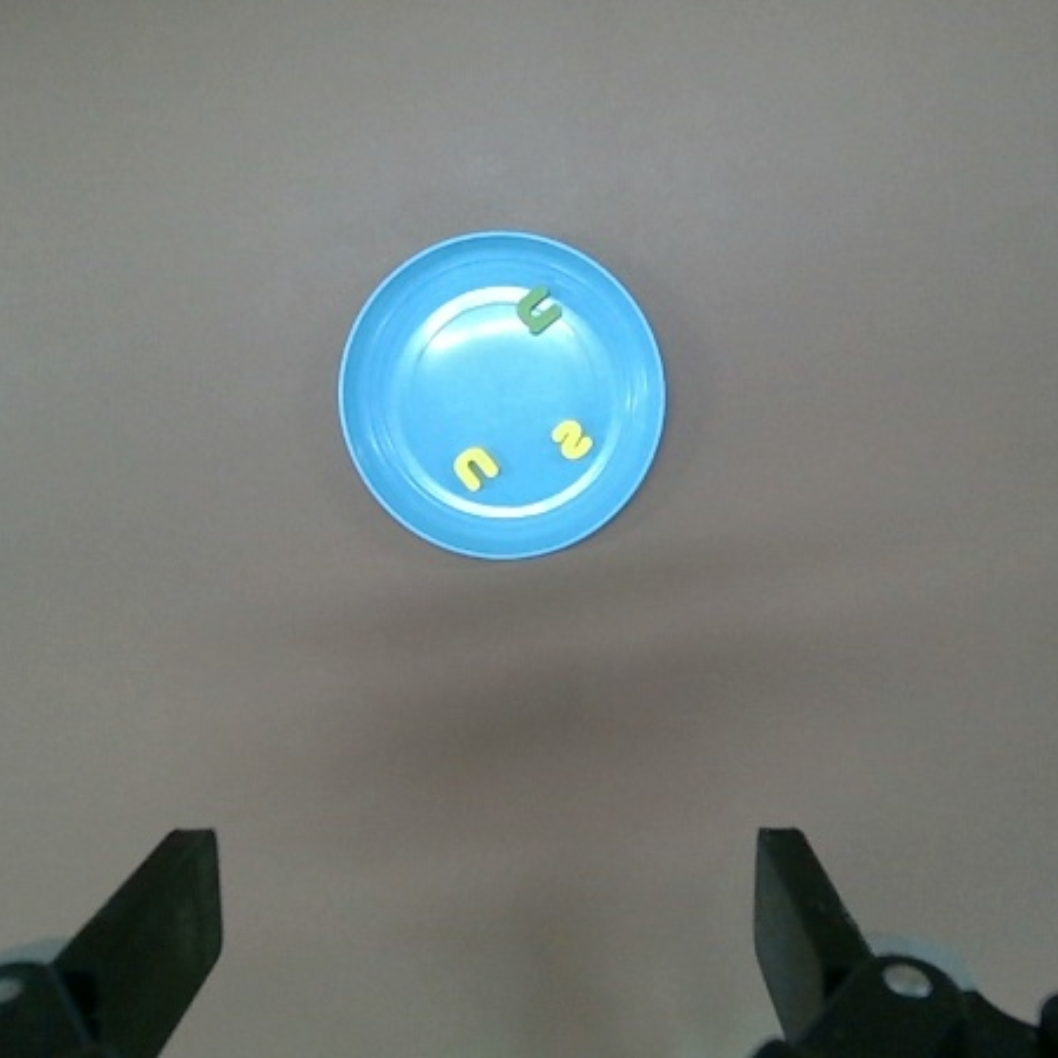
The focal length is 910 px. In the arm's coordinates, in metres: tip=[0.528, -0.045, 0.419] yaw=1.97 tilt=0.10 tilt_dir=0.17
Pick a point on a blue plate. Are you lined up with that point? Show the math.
Blue plate: pixel (501, 386)
Spot straight below the gripper: (546, 483)
Error right in the picture ≈ -0.026 m
Error up in the picture ≈ 0.061 m
Picture right, in the arm's axes = (cos(yaw), sin(yaw)) = (cos(1.97), sin(1.97)) = (-0.389, 0.921)
Picture up, in the arm's axes = (-sin(yaw), cos(yaw)) = (-0.921, -0.389)
Move = error right × picture right + error up × picture up = -0.026 × (-0.389, 0.921) + 0.061 × (-0.921, -0.389) = (-0.046, -0.048) m
Goal = tip + move = (0.528, -0.045) + (-0.046, -0.048) = (0.482, -0.093) m
Distance to move = √((-0.046)² + (-0.048)²) = 0.066 m
Lined up (within 0.02 m)? 0.066 ≥ 0.02, so no
